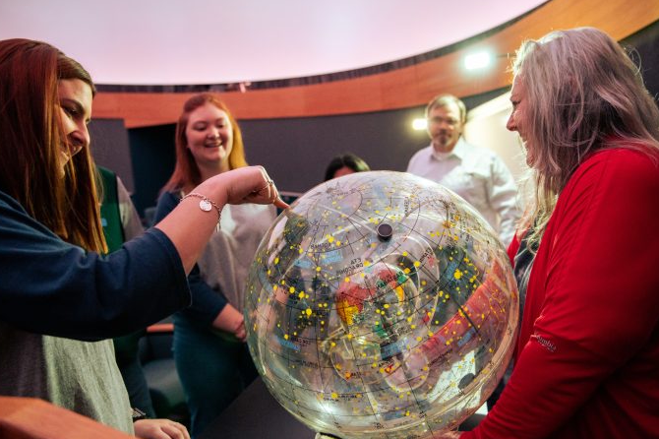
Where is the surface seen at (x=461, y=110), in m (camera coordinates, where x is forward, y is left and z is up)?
(2.72, -0.84, 0.69)

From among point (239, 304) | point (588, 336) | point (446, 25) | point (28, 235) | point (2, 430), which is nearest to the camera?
point (2, 430)

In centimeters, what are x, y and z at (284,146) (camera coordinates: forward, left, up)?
(505, 52, 86)

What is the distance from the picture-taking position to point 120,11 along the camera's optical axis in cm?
435

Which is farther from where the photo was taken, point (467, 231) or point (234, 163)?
point (234, 163)

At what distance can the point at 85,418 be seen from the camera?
1.12 ft

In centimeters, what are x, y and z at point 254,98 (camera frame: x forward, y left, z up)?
(505, 88, 141)

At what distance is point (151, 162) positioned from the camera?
17.1ft

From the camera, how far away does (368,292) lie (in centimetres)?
64

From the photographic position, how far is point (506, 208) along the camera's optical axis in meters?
2.41

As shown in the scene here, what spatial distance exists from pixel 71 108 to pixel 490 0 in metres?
3.48

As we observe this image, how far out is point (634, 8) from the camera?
5.21ft

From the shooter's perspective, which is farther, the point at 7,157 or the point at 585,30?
the point at 585,30

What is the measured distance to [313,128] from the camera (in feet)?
16.2

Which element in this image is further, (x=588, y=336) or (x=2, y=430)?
(x=588, y=336)

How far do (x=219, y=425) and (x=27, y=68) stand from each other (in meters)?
0.80

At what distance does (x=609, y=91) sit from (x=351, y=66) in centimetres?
415

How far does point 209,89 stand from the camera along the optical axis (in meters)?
5.07

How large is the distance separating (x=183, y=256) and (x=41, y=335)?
0.23m

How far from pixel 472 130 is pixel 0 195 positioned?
10.5 feet

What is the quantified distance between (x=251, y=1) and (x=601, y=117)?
432cm

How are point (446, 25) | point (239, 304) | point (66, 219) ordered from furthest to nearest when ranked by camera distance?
point (446, 25)
point (239, 304)
point (66, 219)

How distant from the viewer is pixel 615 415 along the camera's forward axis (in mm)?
759
